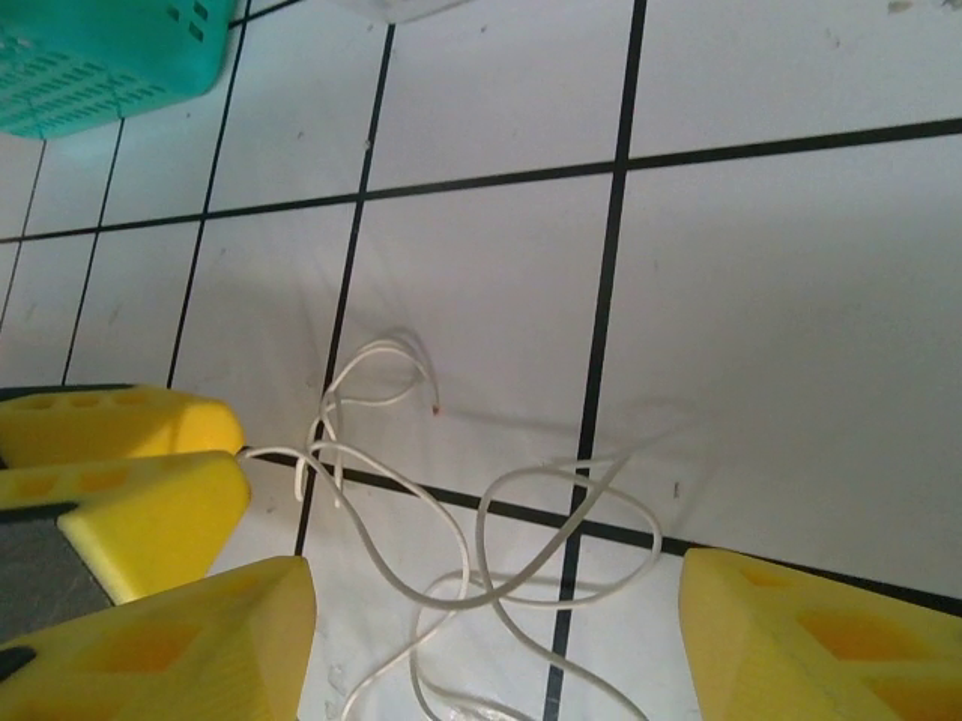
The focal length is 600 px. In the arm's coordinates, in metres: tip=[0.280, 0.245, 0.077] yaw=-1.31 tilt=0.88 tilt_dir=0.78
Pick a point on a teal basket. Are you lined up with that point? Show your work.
Teal basket: at (84, 63)
Going straight down, the gripper lands at: (631, 563)
Error right in the image ≈ -0.197 m
Error up in the image ≈ 0.201 m
Image right, in the arm's axes = (cos(yaw), sin(yaw)) = (cos(-1.31), sin(-1.31)) = (0.258, -0.966)
Image up, in the arm's axes = (-sin(yaw), cos(yaw)) = (0.966, 0.258)
Move = error right · image right + error up · image up = -0.197 · (0.258, -0.966) + 0.201 · (0.966, 0.258) = (0.143, 0.242) m
Goal = tip + move = (0.280, 0.245) + (0.143, 0.242) = (0.423, 0.487) m
Distance to move = √(0.143² + 0.242²) = 0.281 m
Lined up (within 0.02 m)? 0.281 ≥ 0.02, so no
